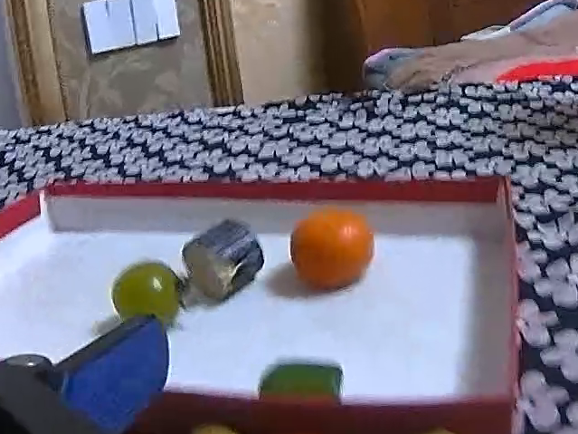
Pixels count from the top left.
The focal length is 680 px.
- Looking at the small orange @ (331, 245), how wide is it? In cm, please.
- 4.2 cm.
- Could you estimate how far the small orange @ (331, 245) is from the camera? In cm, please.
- 33.5 cm.
